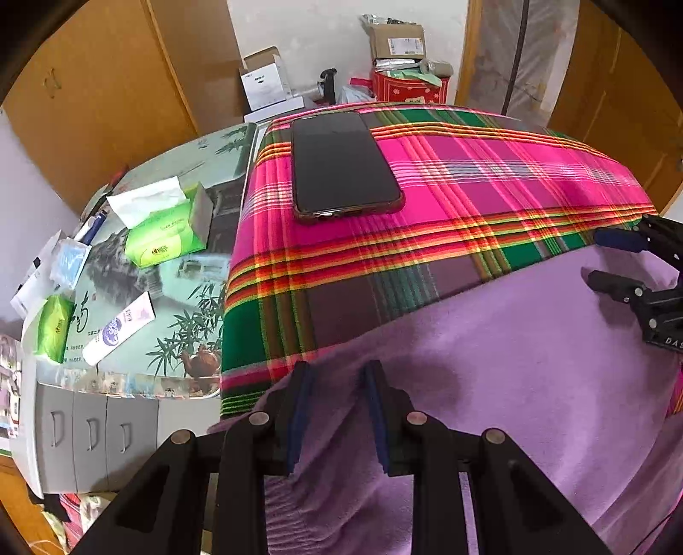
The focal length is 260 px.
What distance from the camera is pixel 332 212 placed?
0.17 metres

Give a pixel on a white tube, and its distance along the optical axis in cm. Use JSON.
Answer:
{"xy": [120, 327], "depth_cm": 27.2}

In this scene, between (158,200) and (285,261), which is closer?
(285,261)

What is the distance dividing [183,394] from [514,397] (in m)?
0.32

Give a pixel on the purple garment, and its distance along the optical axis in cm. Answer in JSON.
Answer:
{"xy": [512, 363], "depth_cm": 12.5}

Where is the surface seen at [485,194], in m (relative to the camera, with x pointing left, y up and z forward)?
(-0.121, 0.087, 0.180)

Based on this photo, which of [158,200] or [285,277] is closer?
[285,277]

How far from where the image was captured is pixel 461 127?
229mm

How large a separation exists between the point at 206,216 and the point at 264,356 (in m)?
0.30

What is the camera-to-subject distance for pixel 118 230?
1.270 feet

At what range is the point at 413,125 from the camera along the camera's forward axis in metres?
0.23

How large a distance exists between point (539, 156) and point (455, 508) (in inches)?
13.93

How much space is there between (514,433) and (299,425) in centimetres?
11.7

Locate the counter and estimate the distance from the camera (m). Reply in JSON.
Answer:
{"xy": [201, 261], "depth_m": 0.327}

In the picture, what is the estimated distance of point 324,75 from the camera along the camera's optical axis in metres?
0.79

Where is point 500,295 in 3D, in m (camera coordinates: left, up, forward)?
(-0.101, 0.003, 0.142)

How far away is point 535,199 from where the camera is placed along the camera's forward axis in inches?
7.04

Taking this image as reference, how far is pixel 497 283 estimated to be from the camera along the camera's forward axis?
143 millimetres

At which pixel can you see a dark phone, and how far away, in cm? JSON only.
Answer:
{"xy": [342, 165], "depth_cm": 18.7}

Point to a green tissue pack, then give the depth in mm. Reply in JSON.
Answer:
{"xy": [169, 233], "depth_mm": 290}

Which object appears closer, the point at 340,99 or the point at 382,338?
the point at 382,338

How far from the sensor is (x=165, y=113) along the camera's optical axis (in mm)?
459

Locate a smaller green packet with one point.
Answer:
(53, 327)
